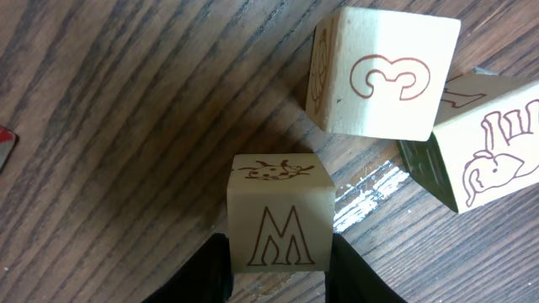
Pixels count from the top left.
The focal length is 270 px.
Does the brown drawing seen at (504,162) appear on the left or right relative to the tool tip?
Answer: Right
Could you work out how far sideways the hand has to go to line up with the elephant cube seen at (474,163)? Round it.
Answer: 6 centimetres right
